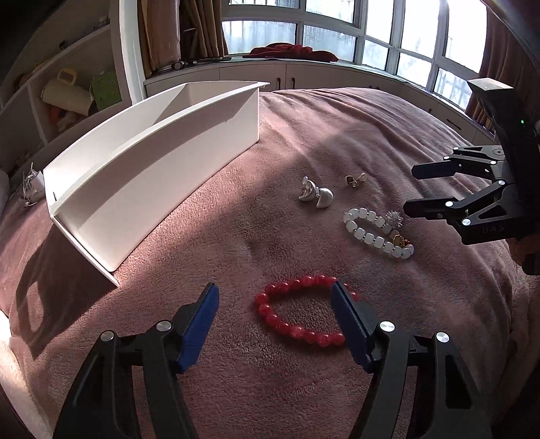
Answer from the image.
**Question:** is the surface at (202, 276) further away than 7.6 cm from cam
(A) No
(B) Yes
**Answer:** B

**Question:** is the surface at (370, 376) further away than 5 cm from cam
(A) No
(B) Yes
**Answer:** B

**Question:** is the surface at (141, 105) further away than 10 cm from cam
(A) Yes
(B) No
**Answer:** A

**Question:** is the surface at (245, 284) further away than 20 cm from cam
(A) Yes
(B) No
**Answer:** B

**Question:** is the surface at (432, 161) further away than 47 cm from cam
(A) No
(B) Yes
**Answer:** A

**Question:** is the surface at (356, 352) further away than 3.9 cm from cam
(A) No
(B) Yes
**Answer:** B

